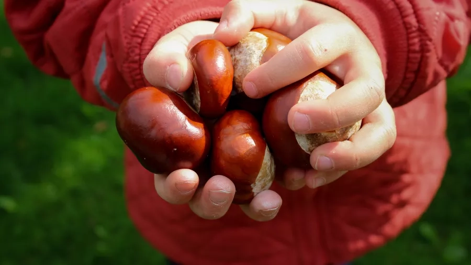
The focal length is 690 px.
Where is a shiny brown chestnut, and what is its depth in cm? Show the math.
Location: (282, 131)
Opposite edges: (282, 162), (321, 71)
Size in pixels = sqrt((321 - 282)**2 + (162 - 71)**2) = 99 px
True size ~ 3.2 cm
Depth = focal length * true size / size in pixels = 690 * 3.2 / 99 = 22.3 cm
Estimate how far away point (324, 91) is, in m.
0.22
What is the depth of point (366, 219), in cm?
28.1
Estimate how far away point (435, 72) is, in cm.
24.9
